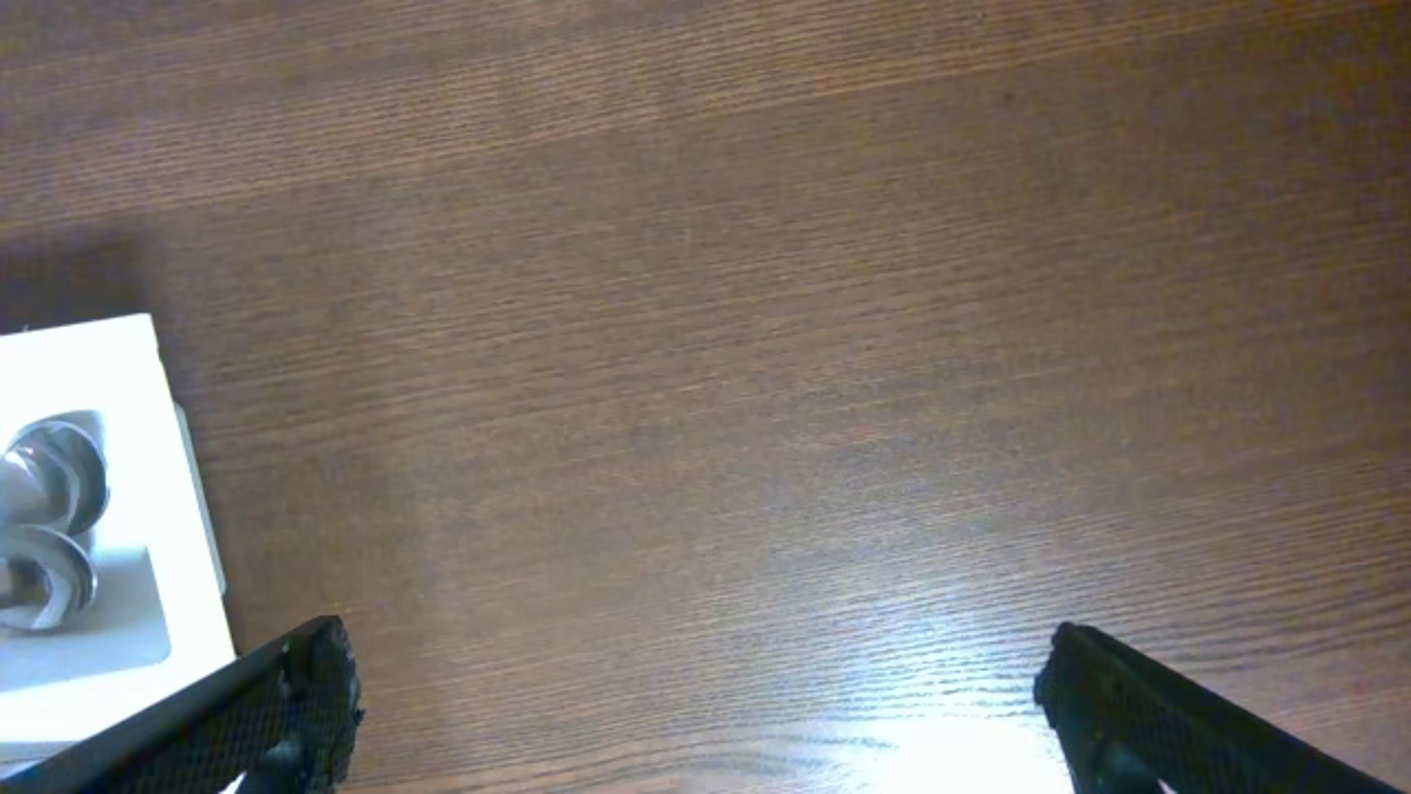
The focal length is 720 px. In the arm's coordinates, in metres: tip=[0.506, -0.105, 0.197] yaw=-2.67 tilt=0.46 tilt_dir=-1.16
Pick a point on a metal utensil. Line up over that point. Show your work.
Metal utensil: at (47, 570)
Where the gripper would land: (686, 493)
Error right in the image ≈ -0.225 m
Error up in the image ≈ -0.022 m
Image right, in the arm's axes = (cos(yaw), sin(yaw)) = (cos(-2.67), sin(-2.67)) = (-0.891, -0.454)
Image up, in the arm's axes = (-sin(yaw), cos(yaw)) = (0.454, -0.891)
Move = error right × image right + error up × image up = -0.225 × (-0.891, -0.454) + (-0.022) × (0.454, -0.891) = (0.190, 0.122) m
Target = tip + move = (0.506, -0.105) + (0.190, 0.122) = (0.696, 0.017) m
Length of the move = √(0.190² + 0.122²) = 0.226 m
Lined up to begin with (within 0.02 m)? 0.226 ≥ 0.02, so no
